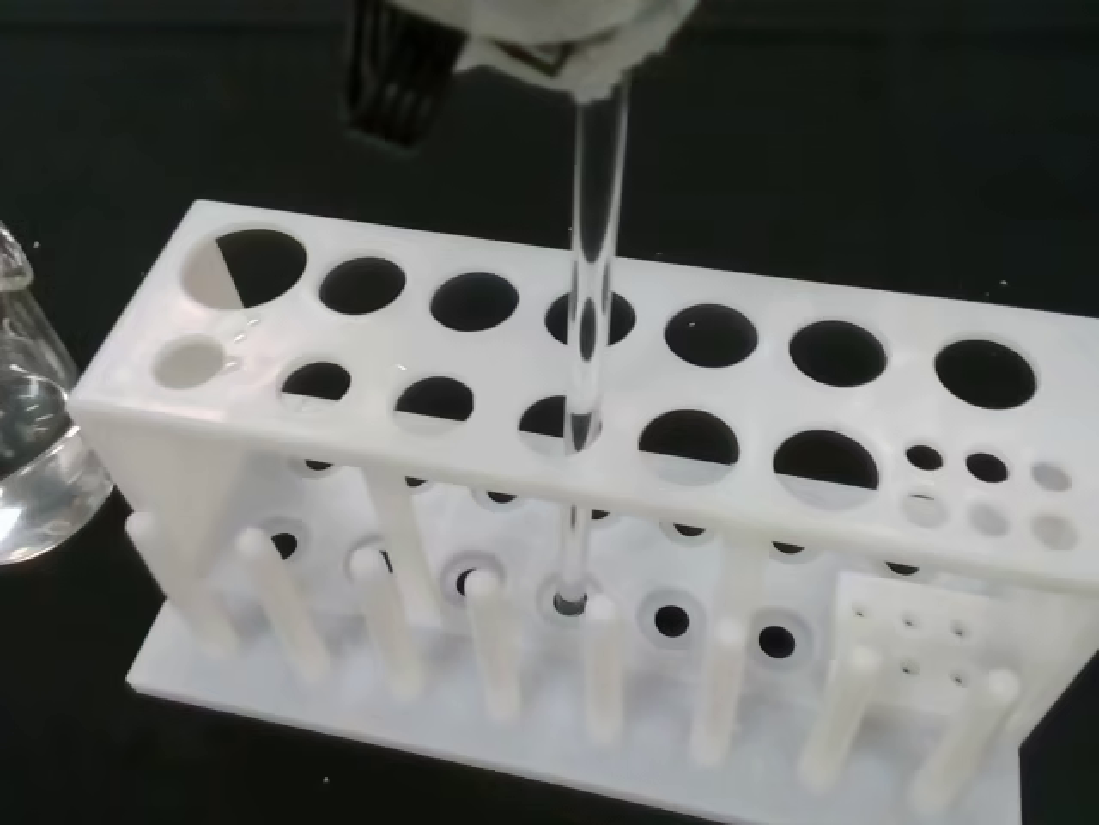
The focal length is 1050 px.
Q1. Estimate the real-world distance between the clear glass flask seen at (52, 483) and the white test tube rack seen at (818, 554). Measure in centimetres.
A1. 22.1

